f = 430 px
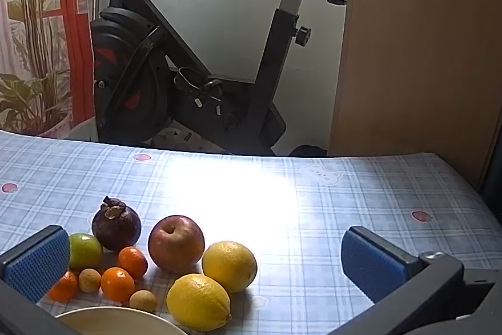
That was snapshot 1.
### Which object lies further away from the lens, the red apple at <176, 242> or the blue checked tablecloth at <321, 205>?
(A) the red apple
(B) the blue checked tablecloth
B

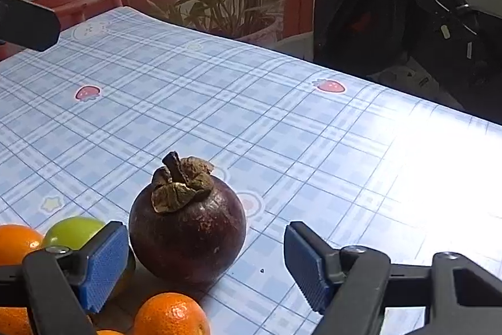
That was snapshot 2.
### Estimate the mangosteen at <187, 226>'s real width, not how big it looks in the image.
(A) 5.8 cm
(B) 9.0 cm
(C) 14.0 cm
A

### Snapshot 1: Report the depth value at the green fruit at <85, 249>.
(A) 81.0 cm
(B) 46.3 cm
B

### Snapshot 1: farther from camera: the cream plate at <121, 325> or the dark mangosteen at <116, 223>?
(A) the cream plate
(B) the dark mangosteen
B

